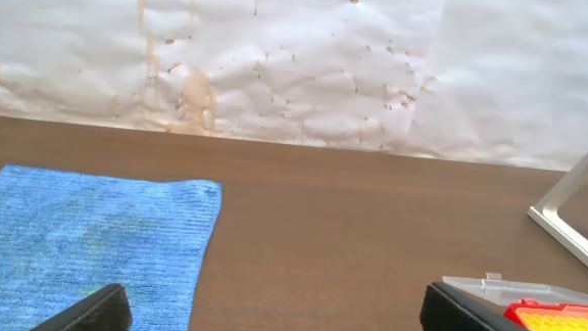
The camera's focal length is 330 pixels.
To be in line with the cloth near (57, 233), the fingertips should slide 23.8cm left.
Only counting the approach direction, the cloth near (57, 233) is forward of the fingertip plane by 20.2cm.
